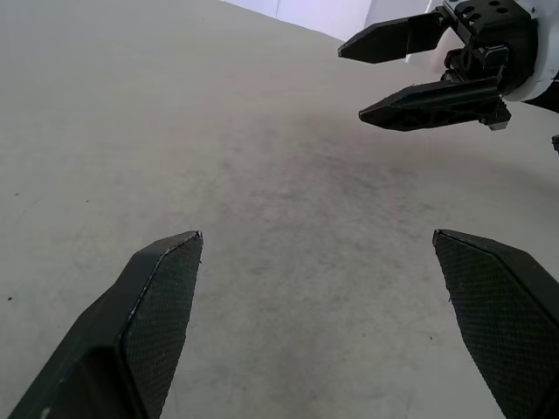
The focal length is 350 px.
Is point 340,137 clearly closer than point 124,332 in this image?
No

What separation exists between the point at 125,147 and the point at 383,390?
20.2 cm

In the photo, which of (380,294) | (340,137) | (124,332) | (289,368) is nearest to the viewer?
(124,332)

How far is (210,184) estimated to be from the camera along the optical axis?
0.21 metres

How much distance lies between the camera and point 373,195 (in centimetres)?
23.0

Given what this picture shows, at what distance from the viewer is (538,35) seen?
0.610 ft

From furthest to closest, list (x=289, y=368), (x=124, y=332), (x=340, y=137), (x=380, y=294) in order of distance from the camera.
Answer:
1. (x=340, y=137)
2. (x=380, y=294)
3. (x=289, y=368)
4. (x=124, y=332)

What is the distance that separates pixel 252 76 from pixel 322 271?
254 millimetres

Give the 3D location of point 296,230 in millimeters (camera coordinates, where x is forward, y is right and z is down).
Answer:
(195, 9, 10)

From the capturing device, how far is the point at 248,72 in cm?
36.2

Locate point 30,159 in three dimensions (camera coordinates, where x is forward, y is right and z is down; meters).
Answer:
(0.196, -0.145, -0.031)

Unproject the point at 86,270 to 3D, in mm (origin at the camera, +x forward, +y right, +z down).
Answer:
(145, -83, 25)

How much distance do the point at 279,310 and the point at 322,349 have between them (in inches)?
0.97

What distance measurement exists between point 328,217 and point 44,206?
0.501 feet

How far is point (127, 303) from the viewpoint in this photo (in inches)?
2.45

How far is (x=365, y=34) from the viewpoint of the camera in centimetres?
24.3

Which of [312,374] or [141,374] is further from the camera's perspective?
[312,374]

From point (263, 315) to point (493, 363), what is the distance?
9.4cm

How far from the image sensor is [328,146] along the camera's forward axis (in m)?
0.27

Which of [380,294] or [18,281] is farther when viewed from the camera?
[380,294]

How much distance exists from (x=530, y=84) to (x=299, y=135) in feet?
0.50

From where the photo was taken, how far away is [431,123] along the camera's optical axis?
0.663 ft

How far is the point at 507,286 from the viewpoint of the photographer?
0.231ft
